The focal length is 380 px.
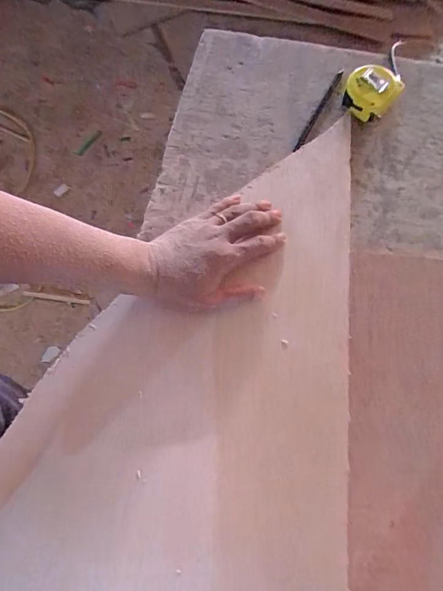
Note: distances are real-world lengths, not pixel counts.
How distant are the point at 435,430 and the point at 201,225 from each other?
333 mm

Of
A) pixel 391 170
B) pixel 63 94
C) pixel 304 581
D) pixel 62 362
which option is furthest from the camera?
pixel 63 94

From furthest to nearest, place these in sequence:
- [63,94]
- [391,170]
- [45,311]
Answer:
1. [63,94]
2. [45,311]
3. [391,170]

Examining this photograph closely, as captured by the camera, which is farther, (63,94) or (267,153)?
(63,94)

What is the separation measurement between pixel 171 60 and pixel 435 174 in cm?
138.9

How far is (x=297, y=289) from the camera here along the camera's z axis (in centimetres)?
43.4

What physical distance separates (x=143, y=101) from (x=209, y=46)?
1.03 metres

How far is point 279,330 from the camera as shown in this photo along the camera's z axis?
424mm

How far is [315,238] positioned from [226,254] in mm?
117

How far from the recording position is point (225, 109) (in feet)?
1.63

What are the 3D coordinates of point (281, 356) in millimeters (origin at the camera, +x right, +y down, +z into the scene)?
(67, 68, 421)

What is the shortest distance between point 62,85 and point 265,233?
1.44 m

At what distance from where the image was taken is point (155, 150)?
1.42 m

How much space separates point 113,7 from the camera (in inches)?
57.90

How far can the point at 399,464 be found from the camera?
1.275 feet

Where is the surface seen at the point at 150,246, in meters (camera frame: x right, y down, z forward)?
(-0.076, -0.053, 0.404)

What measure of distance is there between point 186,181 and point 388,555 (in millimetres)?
465

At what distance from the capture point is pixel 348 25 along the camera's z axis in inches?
46.18

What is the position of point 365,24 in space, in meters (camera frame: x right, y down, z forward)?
(0.446, -0.833, 1.160)

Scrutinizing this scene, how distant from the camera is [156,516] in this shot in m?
0.38

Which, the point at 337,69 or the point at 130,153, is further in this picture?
the point at 130,153

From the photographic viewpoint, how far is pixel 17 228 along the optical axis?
31.6 cm

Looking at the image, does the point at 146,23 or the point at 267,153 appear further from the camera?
the point at 146,23
